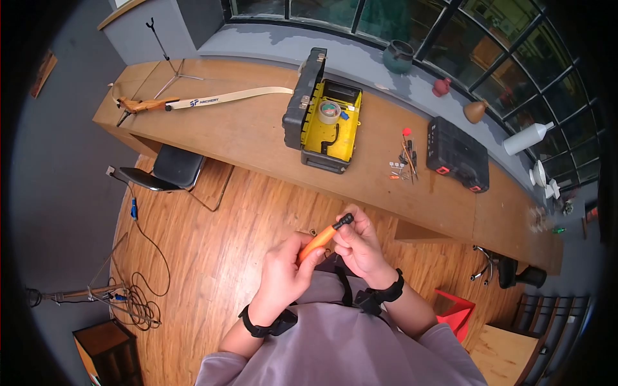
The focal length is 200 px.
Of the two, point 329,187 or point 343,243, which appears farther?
point 329,187

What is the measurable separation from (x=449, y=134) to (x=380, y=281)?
0.811m

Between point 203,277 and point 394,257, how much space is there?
1.604 metres

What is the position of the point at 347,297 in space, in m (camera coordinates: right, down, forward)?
(0.079, 0.216, 0.388)

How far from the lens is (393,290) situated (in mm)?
324

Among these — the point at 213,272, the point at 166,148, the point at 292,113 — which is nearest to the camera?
the point at 292,113

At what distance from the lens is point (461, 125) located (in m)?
0.782

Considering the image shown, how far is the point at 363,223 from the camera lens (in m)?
0.332

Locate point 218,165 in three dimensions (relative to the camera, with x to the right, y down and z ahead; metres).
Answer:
(-0.761, -0.268, 1.483)

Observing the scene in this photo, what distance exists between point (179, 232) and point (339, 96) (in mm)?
1564

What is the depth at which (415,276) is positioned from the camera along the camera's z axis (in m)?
1.528

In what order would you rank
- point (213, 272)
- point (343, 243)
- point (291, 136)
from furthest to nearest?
point (213, 272) > point (291, 136) > point (343, 243)

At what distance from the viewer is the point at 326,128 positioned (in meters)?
0.789

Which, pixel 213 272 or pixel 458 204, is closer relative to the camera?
pixel 458 204

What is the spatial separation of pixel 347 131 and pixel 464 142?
0.622m

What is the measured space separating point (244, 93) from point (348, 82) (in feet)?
1.574

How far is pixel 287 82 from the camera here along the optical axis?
0.819 metres

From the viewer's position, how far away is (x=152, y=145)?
103.8 cm

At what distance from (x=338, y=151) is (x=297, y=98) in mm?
325

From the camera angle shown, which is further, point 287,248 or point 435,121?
point 435,121

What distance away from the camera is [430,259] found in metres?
1.586

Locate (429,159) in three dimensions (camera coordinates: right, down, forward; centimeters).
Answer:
(54.5, -18.2, 78.8)

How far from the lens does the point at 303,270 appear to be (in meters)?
0.296
